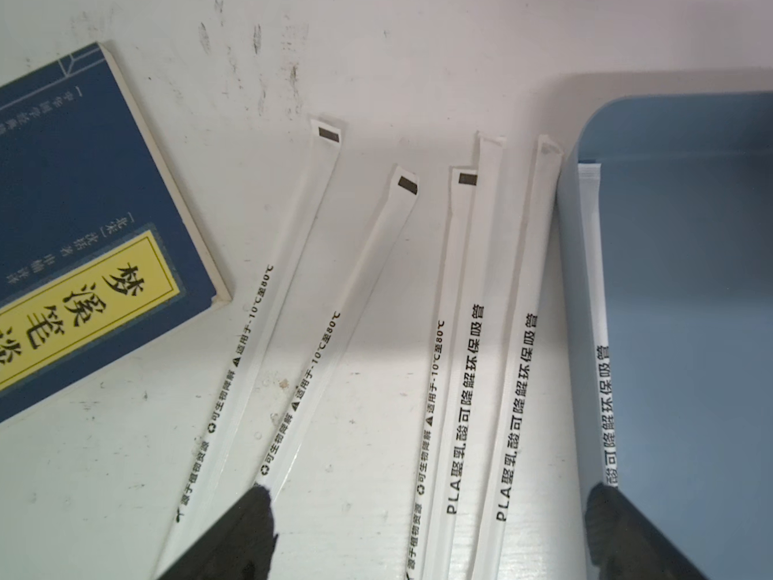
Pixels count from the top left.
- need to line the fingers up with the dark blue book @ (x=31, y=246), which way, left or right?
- Left, I think.
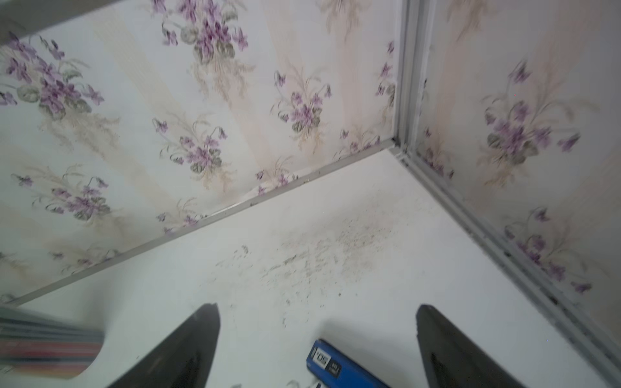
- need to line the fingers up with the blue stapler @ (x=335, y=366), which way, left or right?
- Right, I think.
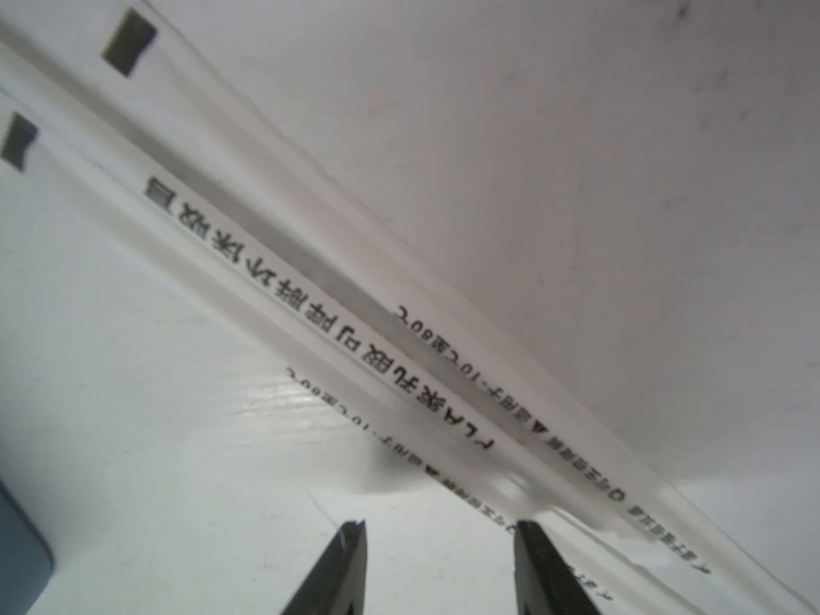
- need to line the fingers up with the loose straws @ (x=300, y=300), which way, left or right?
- Left, I think.
